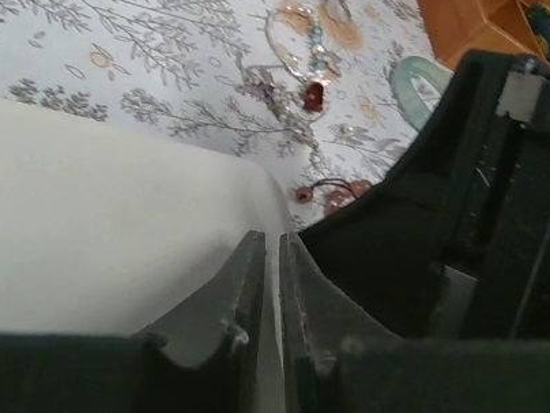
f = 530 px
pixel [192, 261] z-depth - 14 cm
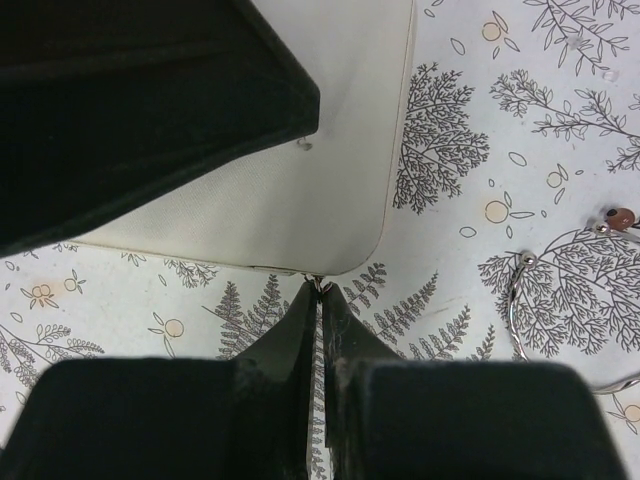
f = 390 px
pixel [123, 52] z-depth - 6 cm
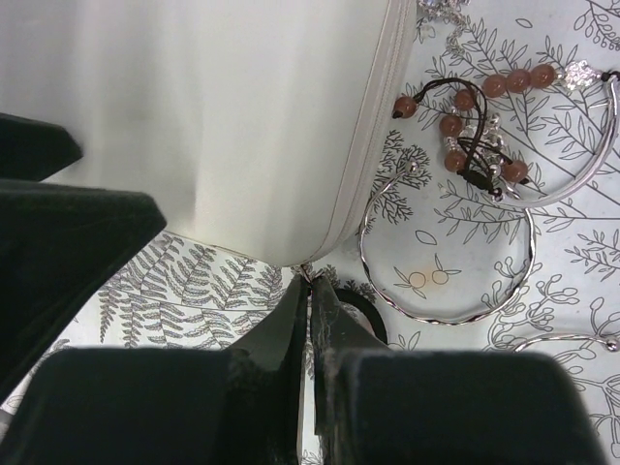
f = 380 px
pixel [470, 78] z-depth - 14 cm
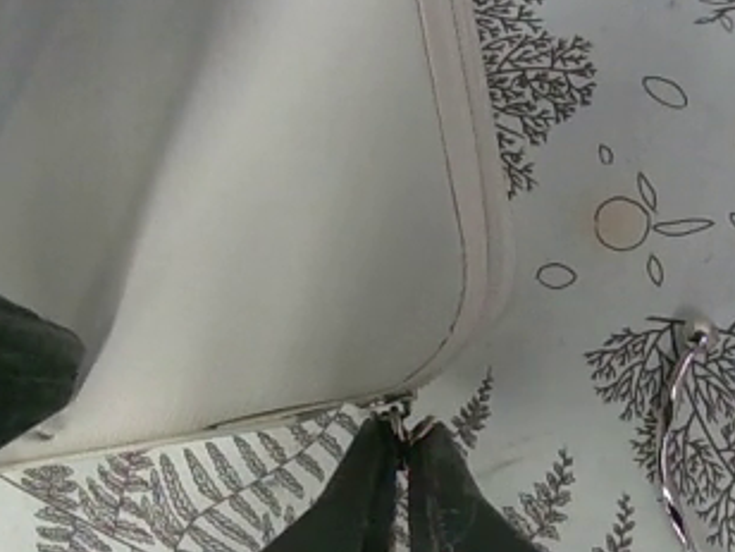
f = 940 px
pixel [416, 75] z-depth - 12 cm
